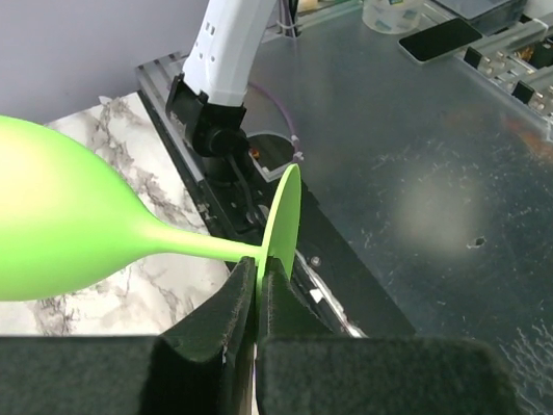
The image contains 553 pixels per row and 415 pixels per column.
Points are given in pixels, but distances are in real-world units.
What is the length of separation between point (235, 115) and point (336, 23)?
0.451 m

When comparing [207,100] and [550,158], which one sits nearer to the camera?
[207,100]

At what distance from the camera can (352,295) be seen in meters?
0.461

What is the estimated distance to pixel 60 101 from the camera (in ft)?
2.314

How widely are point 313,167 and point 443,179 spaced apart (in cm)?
17.9

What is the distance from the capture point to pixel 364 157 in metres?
0.588

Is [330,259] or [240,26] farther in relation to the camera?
[330,259]

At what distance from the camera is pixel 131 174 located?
0.591 meters

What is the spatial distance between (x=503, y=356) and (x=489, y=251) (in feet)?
0.419

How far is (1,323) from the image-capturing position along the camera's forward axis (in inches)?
18.17

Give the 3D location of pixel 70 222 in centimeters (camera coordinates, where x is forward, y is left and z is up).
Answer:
(15.3, 7.7, -0.6)

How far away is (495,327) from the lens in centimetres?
43.2

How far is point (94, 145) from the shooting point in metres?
0.631

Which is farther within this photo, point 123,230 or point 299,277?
point 299,277

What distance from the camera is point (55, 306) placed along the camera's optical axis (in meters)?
0.472

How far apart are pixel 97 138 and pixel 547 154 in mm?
671

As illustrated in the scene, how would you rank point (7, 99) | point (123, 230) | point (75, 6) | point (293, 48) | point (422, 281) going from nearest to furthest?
point (123, 230), point (422, 281), point (75, 6), point (7, 99), point (293, 48)

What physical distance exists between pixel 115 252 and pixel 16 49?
62.1 centimetres

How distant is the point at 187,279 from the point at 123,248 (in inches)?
13.16

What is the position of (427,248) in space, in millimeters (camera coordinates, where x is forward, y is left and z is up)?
(494, -185, -50)

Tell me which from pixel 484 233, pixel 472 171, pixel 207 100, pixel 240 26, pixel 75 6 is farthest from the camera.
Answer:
pixel 75 6

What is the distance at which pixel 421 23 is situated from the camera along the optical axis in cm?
77.1

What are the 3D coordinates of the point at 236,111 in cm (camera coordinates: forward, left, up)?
(46.3, 4.5, 10.8)
